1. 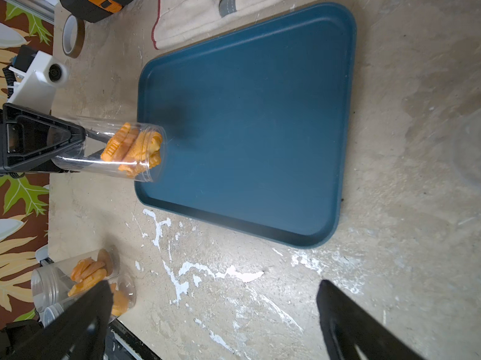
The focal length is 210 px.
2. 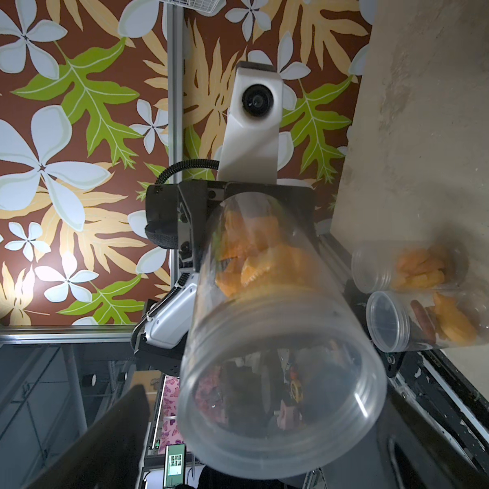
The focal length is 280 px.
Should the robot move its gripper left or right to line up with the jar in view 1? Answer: left
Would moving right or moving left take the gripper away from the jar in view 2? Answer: left
